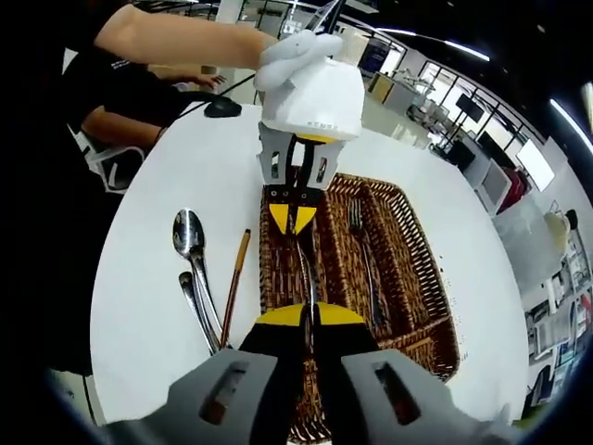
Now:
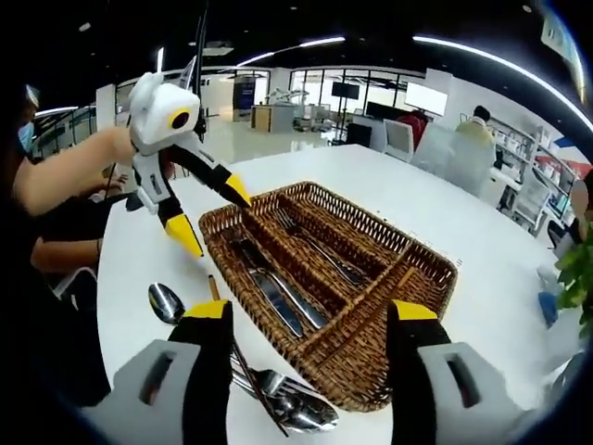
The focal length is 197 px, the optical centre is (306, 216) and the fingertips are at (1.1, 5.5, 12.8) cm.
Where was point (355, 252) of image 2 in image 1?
[395, 293]
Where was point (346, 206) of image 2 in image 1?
[419, 237]
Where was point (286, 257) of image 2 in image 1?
[333, 257]
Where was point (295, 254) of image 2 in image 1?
[342, 258]
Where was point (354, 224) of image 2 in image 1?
[413, 259]
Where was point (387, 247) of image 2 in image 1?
[425, 303]
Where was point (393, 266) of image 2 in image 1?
[416, 333]
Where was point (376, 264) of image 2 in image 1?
[403, 314]
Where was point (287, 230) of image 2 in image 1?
[351, 226]
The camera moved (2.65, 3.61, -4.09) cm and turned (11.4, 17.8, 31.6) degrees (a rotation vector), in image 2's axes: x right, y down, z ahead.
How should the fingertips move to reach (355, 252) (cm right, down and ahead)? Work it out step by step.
Same point in image 1: (395, 293)
Lens distortion: noticeable, but triangulation still works here
Corrected for the turn = (395, 293) rotated by (-11.4, -17.8, -31.6) degrees = (370, 287)
Disparity in y = 287 - 252 = 35 px
Pixels from centre = 287 - 216 = 71 px
Depth = (focal length * move down - pixels from centre * move ahead) / disparity = (197 * 3.61 - 71 * (-4.09)) / 35 = (711.17 - (-290.39)) / 35 = 1001.56 / 35 = 28.6 cm
Right of the camera: about 7.3 cm
Down from the camera: about 5.4 cm
From the fingertips = (right, down, depth) - fingertips = (7.3, 5.4, 28.6) - (1.1, 5.5, 12.8) = (6.2, -0.1, 15.8) cm
Between the fingers? no
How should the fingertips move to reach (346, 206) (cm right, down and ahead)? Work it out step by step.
Same point in image 1: (419, 237)
Lens distortion: too large to triangulate
Depth by eye: about 37.5 cm
Right of the camera: about 7.8 cm
Down from the camera: about -2.0 cm
From the fingertips = (right, down, depth) - fingertips = (7.8, -2.0, 37.5) - (1.1, 5.5, 12.8) = (6.7, -7.5, 24.7) cm
Between the fingers? no
